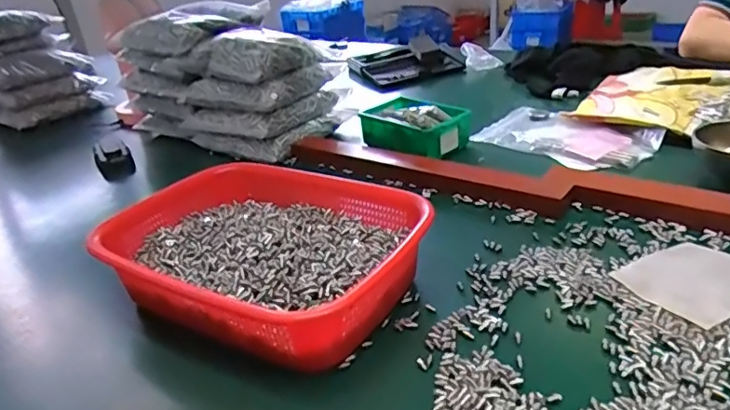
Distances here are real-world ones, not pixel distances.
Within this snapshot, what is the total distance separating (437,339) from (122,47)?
0.77m

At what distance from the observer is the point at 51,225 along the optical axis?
127.9cm

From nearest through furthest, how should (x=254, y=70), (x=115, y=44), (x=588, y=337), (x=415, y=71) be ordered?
(x=588, y=337) < (x=254, y=70) < (x=115, y=44) < (x=415, y=71)

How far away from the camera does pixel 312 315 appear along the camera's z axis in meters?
0.36

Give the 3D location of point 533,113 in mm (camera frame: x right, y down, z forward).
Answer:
(269, -146, 853)

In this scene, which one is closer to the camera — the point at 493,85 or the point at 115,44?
the point at 115,44

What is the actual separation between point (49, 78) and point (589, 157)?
1.07m

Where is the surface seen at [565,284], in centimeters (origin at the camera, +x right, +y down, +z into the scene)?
(17.7, 7.0, 47.1)

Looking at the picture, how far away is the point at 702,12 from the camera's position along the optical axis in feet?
3.34

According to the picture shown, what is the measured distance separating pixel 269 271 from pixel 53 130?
3.035 ft

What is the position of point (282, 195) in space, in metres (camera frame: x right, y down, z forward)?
(-0.090, -0.011, 0.588)

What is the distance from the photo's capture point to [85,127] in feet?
3.83

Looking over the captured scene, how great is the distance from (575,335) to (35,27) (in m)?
1.30

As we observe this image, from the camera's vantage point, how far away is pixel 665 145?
708mm

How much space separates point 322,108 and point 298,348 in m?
0.54

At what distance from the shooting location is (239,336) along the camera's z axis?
42.3 cm

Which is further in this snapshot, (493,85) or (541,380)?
(493,85)

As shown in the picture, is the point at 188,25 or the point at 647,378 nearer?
the point at 647,378

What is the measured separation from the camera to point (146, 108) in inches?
37.43

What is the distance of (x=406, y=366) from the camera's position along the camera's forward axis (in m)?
0.41

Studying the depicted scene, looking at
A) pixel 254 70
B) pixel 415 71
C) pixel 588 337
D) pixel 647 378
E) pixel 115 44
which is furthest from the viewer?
pixel 415 71

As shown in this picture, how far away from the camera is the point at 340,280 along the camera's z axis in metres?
0.44

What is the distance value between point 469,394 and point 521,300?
0.404 feet
